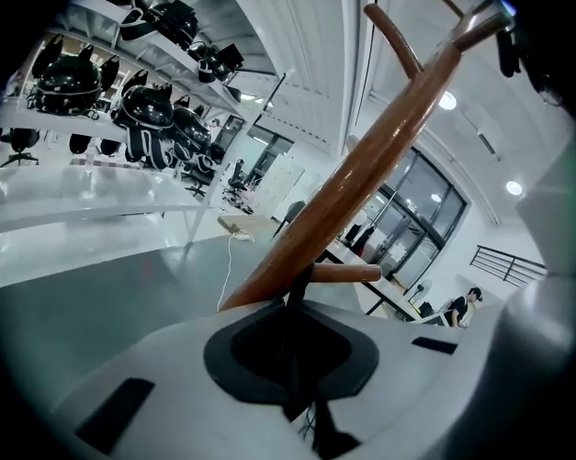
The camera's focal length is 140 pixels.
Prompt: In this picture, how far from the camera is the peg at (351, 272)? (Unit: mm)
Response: around 122 millimeters

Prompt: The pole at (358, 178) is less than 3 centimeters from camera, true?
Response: nope

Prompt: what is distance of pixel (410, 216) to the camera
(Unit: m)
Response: around 3.374 meters

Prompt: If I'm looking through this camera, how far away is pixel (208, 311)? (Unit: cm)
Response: around 73.7 centimeters

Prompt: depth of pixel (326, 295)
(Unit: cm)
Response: around 182.5 centimeters

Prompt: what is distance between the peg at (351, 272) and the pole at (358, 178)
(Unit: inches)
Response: around 3.4 inches

